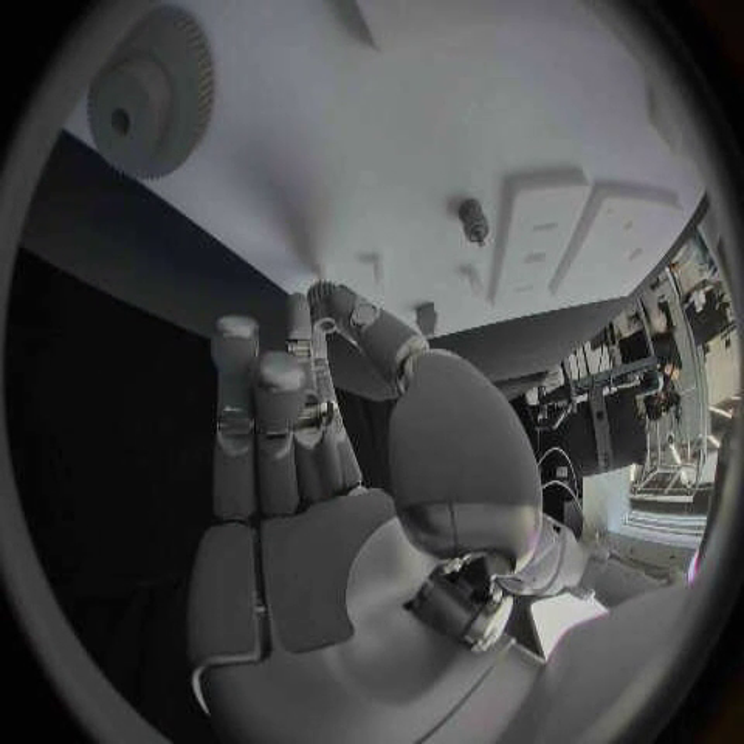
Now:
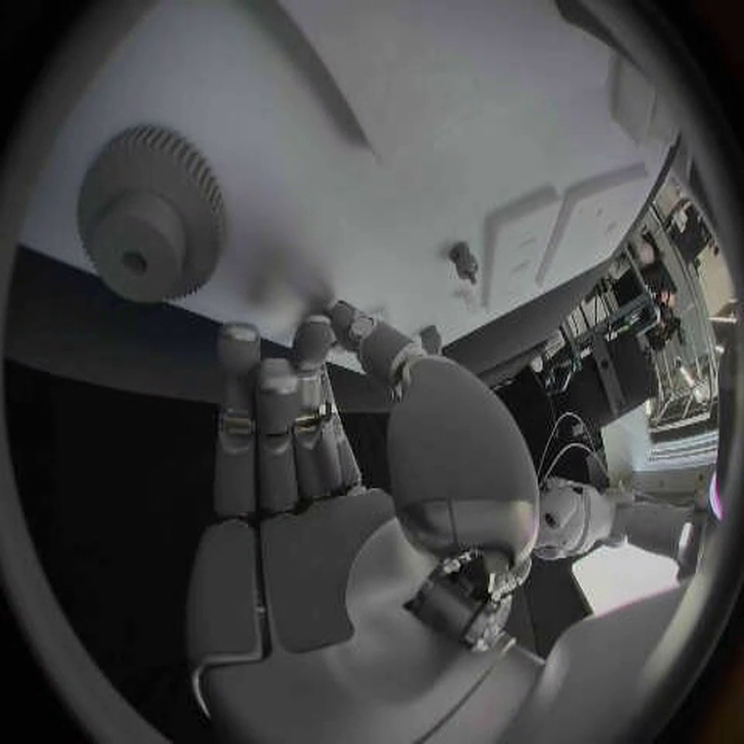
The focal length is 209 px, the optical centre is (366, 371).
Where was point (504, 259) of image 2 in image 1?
[519, 239]
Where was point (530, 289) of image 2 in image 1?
[542, 295]
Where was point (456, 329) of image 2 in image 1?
[457, 319]
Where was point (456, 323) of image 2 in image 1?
[458, 310]
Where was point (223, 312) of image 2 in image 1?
[204, 218]
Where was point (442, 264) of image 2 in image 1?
[449, 221]
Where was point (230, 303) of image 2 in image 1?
[211, 207]
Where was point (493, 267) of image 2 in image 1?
[506, 245]
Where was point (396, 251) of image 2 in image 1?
[396, 188]
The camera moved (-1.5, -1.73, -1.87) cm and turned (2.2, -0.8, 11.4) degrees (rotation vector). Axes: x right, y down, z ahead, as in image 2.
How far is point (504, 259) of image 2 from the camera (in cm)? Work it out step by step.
Same point in image 1: (519, 239)
Lens distortion: too large to triangulate
Depth by eye ≈ 12.2 cm
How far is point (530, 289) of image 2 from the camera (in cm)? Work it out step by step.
Same point in image 1: (542, 295)
Lens distortion: too large to triangulate
Depth by eye ≈ 18.2 cm
